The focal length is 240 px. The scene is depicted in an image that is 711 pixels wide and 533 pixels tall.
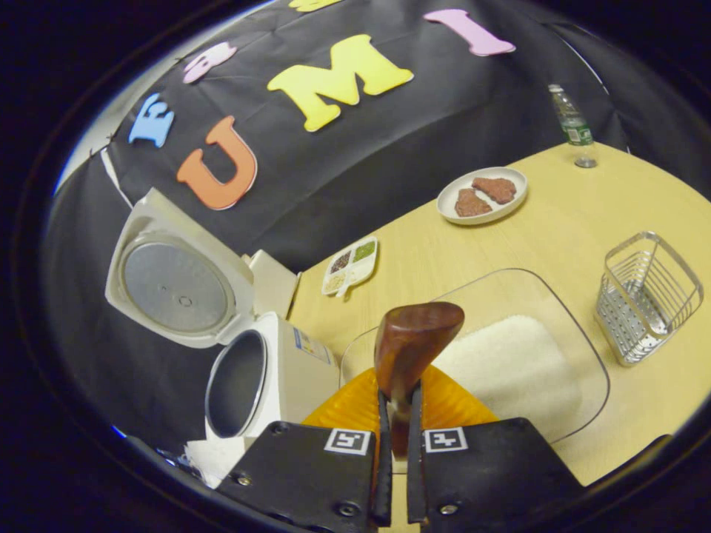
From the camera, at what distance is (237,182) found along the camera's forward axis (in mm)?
672

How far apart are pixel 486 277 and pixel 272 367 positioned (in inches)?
12.09

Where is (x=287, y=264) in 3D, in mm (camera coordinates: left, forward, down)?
(243, 825, -8)

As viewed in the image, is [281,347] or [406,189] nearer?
[281,347]

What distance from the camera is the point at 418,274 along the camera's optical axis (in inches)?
16.17

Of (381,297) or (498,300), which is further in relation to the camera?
(381,297)

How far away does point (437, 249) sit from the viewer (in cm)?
43.0

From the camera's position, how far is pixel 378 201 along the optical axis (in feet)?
2.216

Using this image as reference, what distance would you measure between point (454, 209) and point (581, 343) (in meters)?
0.395

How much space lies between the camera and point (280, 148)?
2.017ft

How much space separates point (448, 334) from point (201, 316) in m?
0.404

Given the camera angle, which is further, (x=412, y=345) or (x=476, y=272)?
(x=476, y=272)

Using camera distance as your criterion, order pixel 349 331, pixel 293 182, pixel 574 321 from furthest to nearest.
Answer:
pixel 293 182
pixel 349 331
pixel 574 321

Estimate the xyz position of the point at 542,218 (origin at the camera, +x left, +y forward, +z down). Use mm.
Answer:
(-306, 298, -97)

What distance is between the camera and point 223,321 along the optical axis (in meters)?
0.347

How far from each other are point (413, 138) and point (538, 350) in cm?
62.9

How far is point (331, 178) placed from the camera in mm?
653

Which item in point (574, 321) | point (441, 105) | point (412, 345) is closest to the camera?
point (412, 345)

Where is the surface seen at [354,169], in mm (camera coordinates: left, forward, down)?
(12, 630, -314)

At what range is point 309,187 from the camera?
675 mm

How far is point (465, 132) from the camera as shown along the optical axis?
0.513 m

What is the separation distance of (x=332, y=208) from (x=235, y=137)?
44.9 cm

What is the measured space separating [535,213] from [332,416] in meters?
0.433
